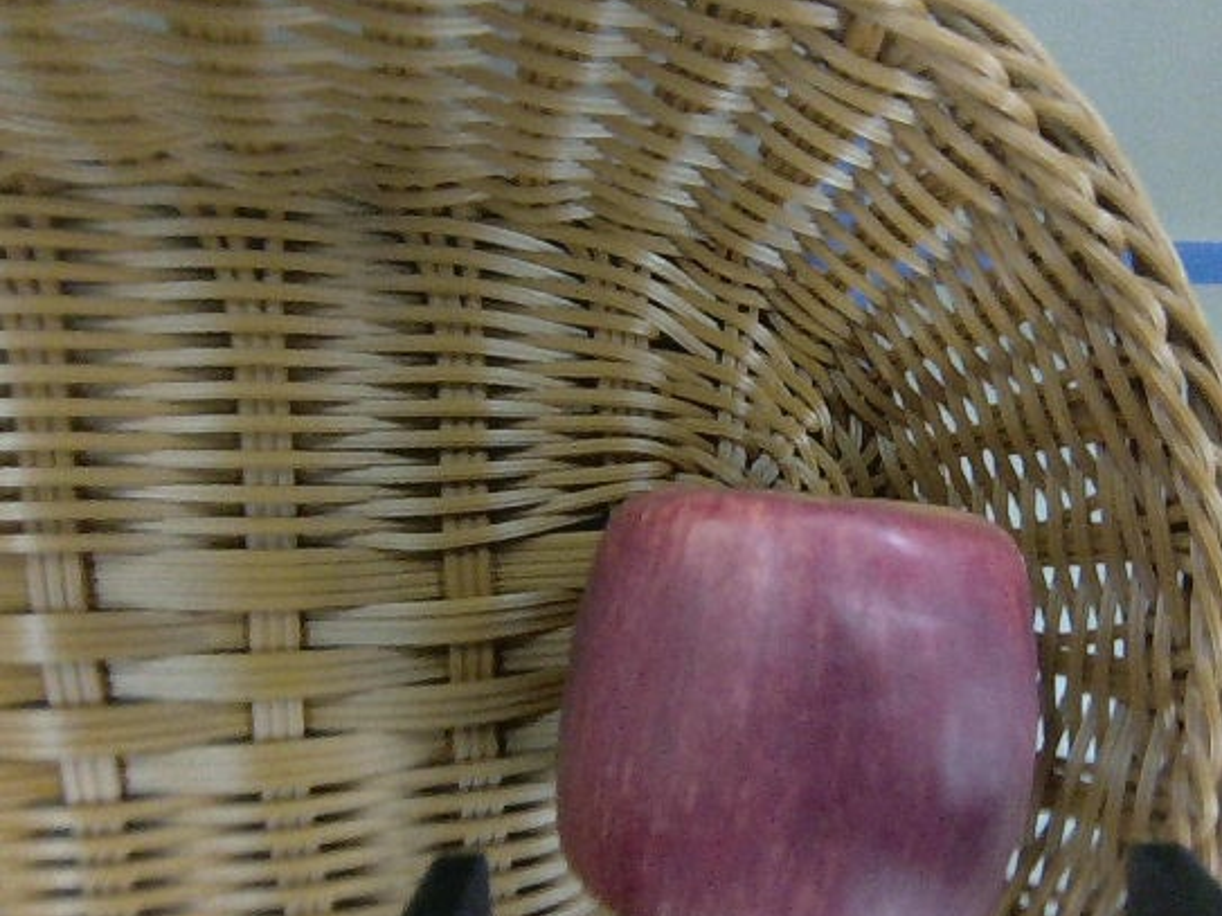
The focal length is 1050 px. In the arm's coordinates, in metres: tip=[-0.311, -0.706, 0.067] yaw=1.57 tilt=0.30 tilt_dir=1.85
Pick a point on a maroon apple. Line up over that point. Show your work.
Maroon apple: pixel (802, 701)
Spot straight below the gripper: (801, 869)
Error right in the image: about -0.005 m
Error up in the image: about 0.029 m
Image right, in the arm's axes = (cos(yaw), sin(yaw)) = (cos(1.57), sin(1.57)) = (0.001, 1.000)
Image up, in the arm's axes = (-sin(yaw), cos(yaw)) = (-1.000, 0.001)
Move = error right * image right + error up * image up = -0.005 * (0.001, 1.000) + 0.029 * (-1.000, 0.001) = (-0.029, -0.005) m
Goal = tip + move = (-0.311, -0.706) + (-0.029, -0.005) = (-0.340, -0.711) m
Distance to move = sqrt((-0.029)^2 + (-0.005)^2) = 0.029 m
Lined up already (within 0.02 m)? 0.029 >= 0.02, so no
